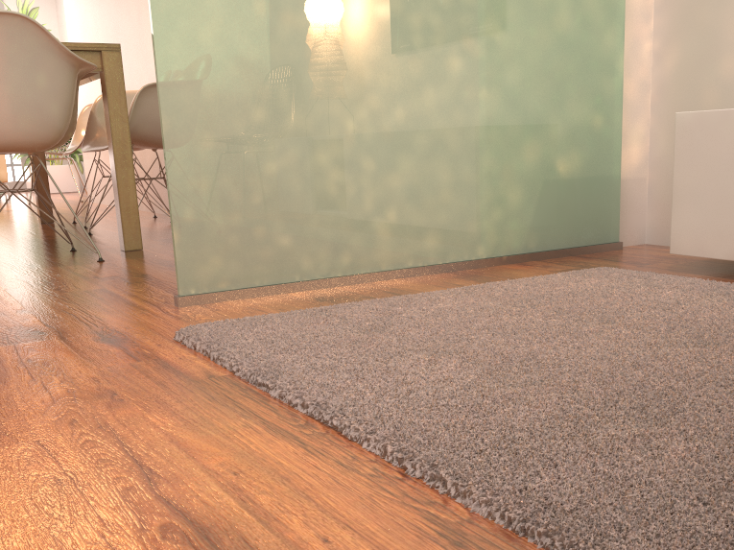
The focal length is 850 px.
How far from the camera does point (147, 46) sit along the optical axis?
5.54 meters

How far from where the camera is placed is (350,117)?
2.39 m

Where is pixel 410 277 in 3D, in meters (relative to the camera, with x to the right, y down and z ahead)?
(0.13, 0.01, 2.52)

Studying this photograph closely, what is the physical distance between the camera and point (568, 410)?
3.73 feet

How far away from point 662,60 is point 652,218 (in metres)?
0.53

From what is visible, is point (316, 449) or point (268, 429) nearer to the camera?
point (316, 449)

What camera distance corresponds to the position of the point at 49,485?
40.1 inches

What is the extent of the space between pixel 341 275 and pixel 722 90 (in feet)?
4.56

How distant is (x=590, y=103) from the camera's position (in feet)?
9.25

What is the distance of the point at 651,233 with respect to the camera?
3059 millimetres

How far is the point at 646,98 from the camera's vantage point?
3001mm

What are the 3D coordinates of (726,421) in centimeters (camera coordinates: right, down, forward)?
(46, 19, 106)

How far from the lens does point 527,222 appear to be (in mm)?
2742

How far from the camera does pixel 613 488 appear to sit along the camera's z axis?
0.87 m

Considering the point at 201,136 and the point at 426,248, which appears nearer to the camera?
the point at 201,136

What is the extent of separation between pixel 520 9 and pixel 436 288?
0.94 meters

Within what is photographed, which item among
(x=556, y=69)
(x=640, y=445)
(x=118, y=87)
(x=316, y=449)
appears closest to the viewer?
(x=640, y=445)

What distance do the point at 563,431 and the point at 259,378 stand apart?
55 cm

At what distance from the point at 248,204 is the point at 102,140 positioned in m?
2.32

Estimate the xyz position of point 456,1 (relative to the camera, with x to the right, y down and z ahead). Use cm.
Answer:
(26, -78, 252)

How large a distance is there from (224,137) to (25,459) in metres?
1.25

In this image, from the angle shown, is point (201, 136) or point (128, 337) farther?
point (201, 136)

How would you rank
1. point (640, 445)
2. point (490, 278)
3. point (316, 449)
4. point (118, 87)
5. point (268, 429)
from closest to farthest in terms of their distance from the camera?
point (640, 445) → point (316, 449) → point (268, 429) → point (490, 278) → point (118, 87)
